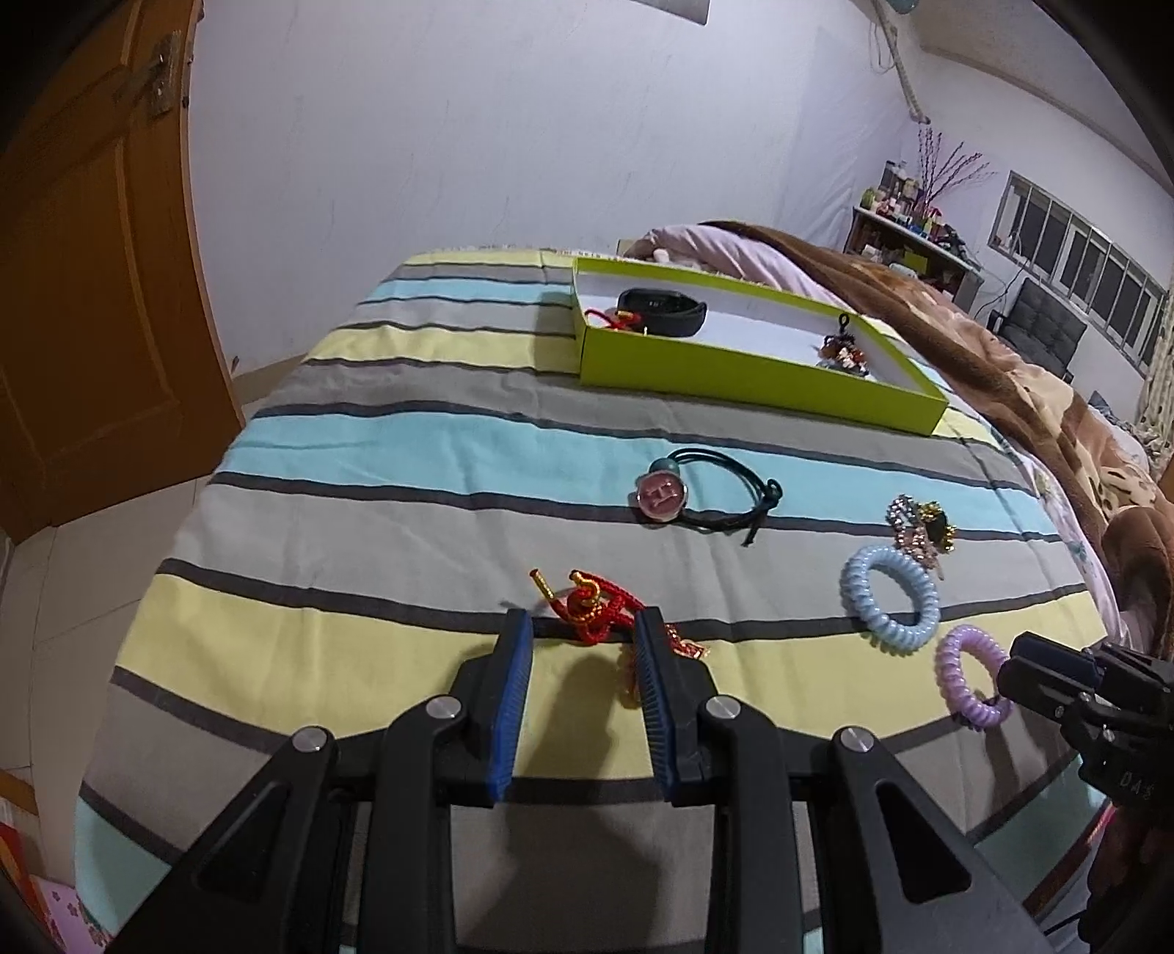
With the wrist camera held in place, toward which side should the lime-green box at (784,326) be moved to centre it horizontally in the image?
(1) right
(2) left
(2) left
In the camera image, is the lime-green box at (784,326) up or down from the pink charm?
(1) up
(2) down
(1) up
Suppose the lime-green box at (784,326) doesn't move. Would the pink charm have to travel farther from the camera or closer to the camera to reach it?
(1) closer
(2) farther
(2) farther
is the pink charm less than 3.8 centimetres across
(1) Yes
(2) No
(1) Yes
